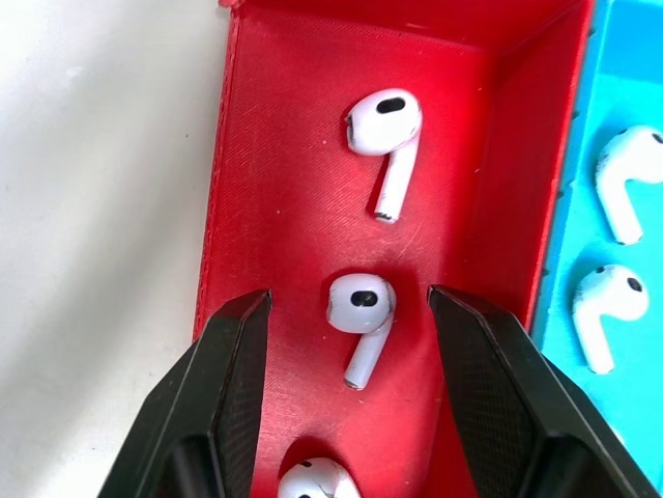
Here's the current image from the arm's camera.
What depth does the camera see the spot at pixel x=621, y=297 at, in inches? 4.5 in.
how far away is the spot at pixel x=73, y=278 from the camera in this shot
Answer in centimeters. 12.0 cm.
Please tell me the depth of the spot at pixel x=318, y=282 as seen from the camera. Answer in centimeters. 12.1 cm.
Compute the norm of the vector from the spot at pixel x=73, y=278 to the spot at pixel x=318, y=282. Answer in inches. 2.9 in.
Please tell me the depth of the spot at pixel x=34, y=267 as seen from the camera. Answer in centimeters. 11.8 cm.
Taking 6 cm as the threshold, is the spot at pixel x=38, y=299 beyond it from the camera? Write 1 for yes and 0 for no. 1
